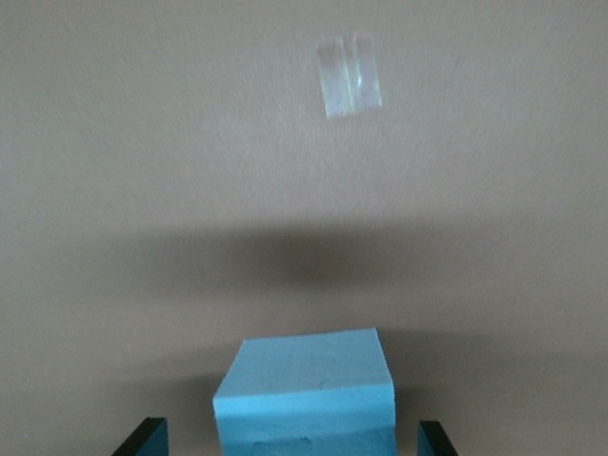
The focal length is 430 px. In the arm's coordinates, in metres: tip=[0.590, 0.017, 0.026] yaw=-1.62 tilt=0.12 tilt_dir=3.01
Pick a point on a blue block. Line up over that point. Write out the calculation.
Blue block: pixel (307, 440)
Spot straight below the gripper: (294, 428)
Gap right in the picture ≈ 0.006 m
Gap up in the picture ≈ 0.010 m (as if seen from straight overhead; perspective puts the point's pixel below the landing spot)
Picture right, in the arm's axes = (cos(yaw), sin(yaw)) = (cos(-1.62), sin(-1.62)) = (-0.049, -0.999)
Picture up, in the arm's axes = (-sin(yaw), cos(yaw)) = (0.999, -0.049)
Move = gap right × picture right + gap up × picture up = 0.006 × (-0.049, -0.999) + 0.010 × (0.999, -0.049) = (0.010, -0.006) m
Goal = tip + move = (0.590, 0.017) + (0.010, -0.006) = (0.600, 0.011) m
Length of the move = √(0.010² + (-0.006)²) = 0.012 m
Lined up already (within 0.02 m)? 0.012 < 0.02, so yes
